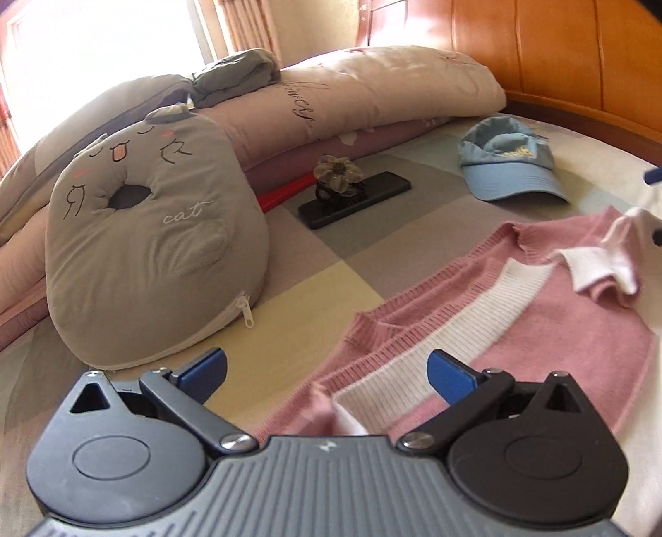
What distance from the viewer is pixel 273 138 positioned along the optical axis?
48.9 centimetres

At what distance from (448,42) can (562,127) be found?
1.693 feet

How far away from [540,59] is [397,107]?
0.50 meters

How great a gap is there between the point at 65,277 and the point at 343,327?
360 mm

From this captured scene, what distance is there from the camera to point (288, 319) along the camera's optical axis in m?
0.29

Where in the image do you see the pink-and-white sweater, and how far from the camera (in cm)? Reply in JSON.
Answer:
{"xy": [517, 314], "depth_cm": 21.4}

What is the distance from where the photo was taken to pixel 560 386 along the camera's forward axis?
73 millimetres

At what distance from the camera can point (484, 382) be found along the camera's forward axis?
0.285ft

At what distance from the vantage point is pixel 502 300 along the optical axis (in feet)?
0.75

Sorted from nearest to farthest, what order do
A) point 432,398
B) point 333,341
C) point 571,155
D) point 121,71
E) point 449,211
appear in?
point 432,398 → point 333,341 → point 449,211 → point 571,155 → point 121,71

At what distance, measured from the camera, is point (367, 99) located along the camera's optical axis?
52.2cm

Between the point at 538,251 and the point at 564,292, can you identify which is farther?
the point at 538,251

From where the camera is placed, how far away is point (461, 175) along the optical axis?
0.43 m

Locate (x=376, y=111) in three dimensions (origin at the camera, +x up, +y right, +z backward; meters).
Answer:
(0.333, 0.097, -0.545)

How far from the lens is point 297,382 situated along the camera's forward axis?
22.5 centimetres

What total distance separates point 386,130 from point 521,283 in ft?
1.60

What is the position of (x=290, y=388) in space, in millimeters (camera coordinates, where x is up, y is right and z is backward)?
(-83, -29, -223)

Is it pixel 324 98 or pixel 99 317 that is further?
pixel 324 98
